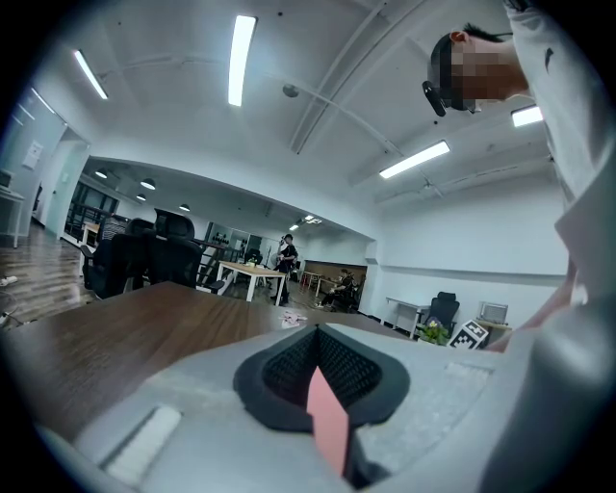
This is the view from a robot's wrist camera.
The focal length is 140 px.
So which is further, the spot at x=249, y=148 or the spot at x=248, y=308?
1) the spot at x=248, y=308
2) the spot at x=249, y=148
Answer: 2)
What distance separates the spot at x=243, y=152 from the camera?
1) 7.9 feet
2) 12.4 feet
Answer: 1)
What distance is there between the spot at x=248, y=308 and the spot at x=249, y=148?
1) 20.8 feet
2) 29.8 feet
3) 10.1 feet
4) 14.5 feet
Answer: 3)
